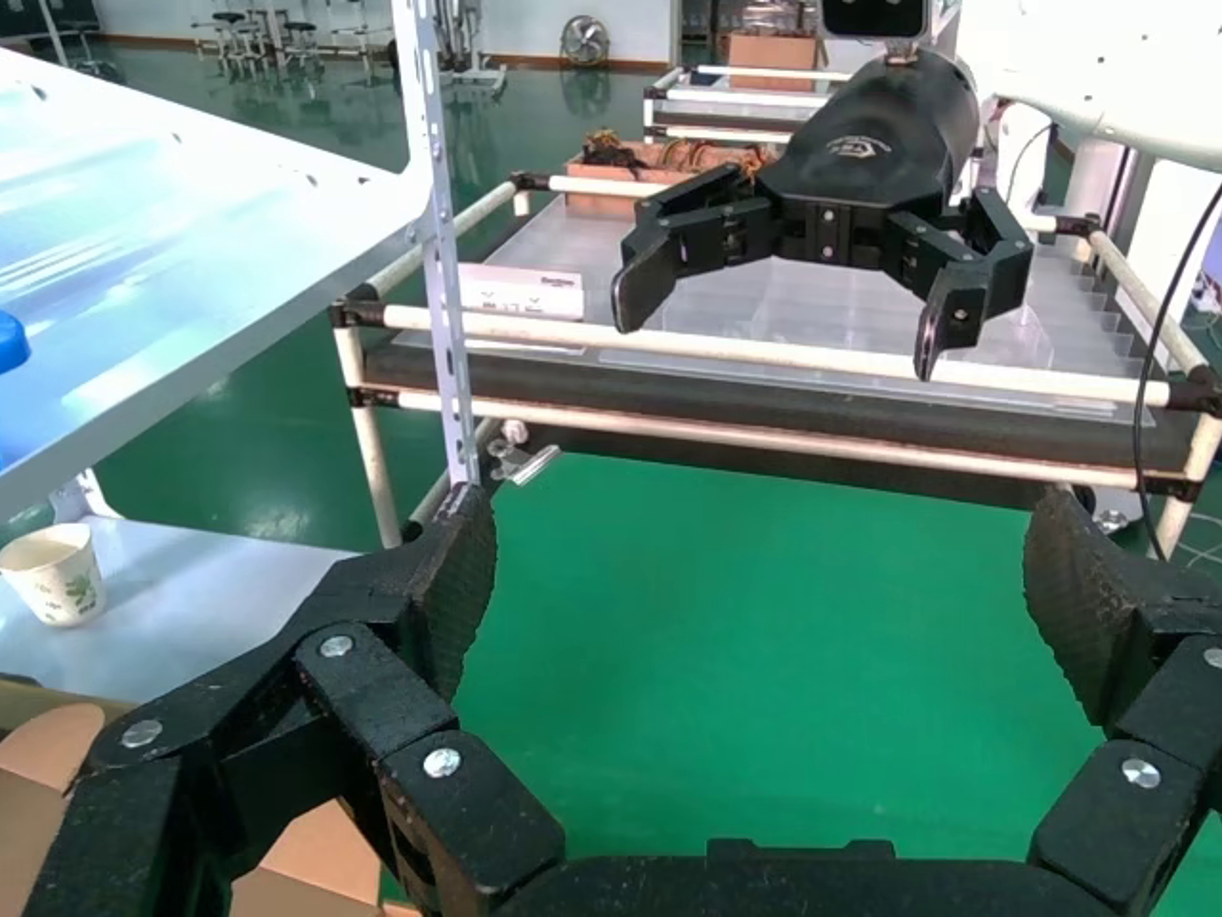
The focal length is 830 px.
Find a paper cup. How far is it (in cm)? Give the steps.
Pixel: (46, 562)
Opposite edges: (37, 531), (68, 625)
Size in pixels = √((68 − 37)² + (625 − 531)²) = 99 px
Physical size ≈ 9.7 cm
Depth = focal length × physical size / size in pixels = 830 × 9.7 / 99 = 81.3 cm
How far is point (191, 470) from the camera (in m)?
2.15
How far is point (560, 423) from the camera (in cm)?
102.4
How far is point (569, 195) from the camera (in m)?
1.38
